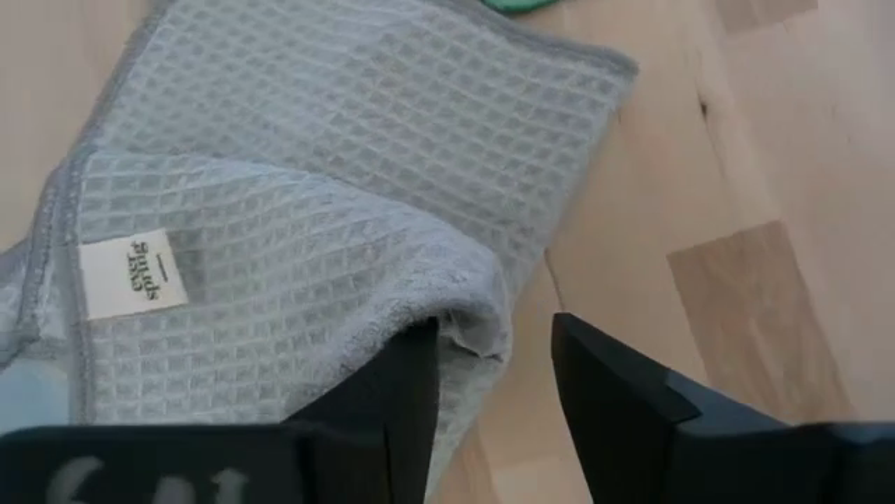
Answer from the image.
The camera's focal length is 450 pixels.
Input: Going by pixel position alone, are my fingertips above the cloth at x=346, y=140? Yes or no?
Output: no
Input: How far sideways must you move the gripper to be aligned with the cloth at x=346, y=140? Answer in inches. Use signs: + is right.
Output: -2
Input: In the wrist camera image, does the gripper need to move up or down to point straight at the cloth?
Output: up
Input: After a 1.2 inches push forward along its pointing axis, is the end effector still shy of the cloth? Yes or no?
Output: yes
